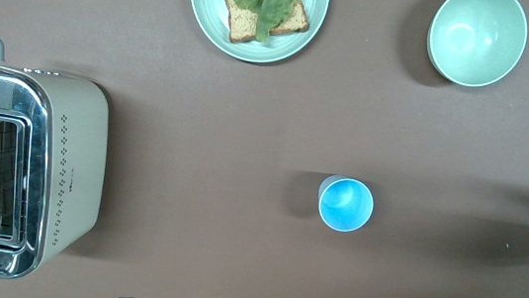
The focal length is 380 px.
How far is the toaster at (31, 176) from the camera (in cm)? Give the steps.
True size ~ 24.5 cm
Edges: (31, 69), (31, 271)
Size in pixels = 271 - 69 = 202 px
Depth = focal length * true size / size in pixels = 380 * 24.5 / 202 = 46.1 cm
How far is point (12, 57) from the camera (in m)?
0.579
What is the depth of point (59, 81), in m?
0.477
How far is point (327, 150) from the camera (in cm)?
61.2
